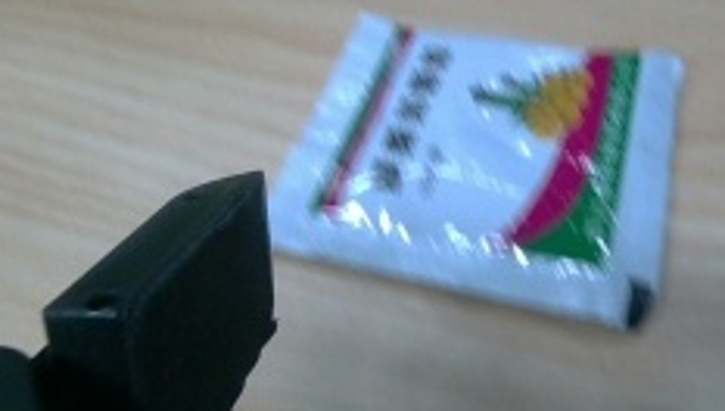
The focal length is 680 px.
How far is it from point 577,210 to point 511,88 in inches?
1.41

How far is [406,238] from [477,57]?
0.167 feet

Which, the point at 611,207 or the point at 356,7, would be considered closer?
the point at 611,207

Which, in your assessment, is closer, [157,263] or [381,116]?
[157,263]

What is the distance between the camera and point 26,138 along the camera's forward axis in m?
0.18

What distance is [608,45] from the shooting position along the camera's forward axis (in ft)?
0.55

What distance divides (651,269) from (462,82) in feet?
0.20

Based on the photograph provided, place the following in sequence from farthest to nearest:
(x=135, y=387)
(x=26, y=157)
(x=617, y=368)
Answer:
1. (x=26, y=157)
2. (x=617, y=368)
3. (x=135, y=387)

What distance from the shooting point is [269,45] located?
0.19 metres

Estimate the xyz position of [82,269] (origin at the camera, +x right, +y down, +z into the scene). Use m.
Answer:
(-0.059, 0.014, 0.156)

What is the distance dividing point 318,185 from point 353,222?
0.045 ft

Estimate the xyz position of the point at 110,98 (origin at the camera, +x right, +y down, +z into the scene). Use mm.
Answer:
(-64, -28, 186)

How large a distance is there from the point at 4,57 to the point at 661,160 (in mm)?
178

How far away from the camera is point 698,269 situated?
128mm

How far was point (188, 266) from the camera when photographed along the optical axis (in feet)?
0.24

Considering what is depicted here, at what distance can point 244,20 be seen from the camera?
19.5 cm

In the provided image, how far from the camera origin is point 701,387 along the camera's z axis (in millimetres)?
116

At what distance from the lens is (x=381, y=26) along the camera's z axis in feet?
0.58

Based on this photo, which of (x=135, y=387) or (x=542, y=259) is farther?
(x=542, y=259)

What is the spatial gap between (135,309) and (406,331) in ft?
0.25

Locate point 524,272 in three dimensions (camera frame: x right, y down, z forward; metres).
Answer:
(0.032, 0.013, 0.131)

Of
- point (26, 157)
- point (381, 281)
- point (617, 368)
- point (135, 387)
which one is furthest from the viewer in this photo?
point (26, 157)

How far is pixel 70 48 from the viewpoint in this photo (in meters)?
0.20
